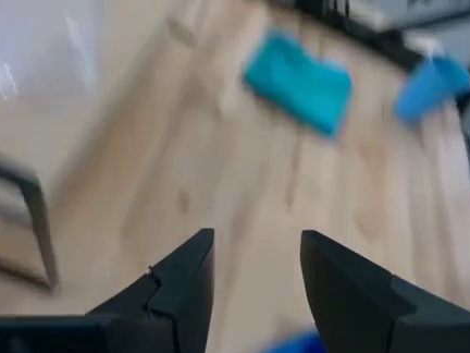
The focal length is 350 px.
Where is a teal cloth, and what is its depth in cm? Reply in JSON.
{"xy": [305, 84], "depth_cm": 54.8}
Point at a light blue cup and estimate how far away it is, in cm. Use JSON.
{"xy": [440, 78], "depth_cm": 53.8}
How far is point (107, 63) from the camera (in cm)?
25.2
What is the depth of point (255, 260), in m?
0.38
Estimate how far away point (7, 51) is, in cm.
22.7
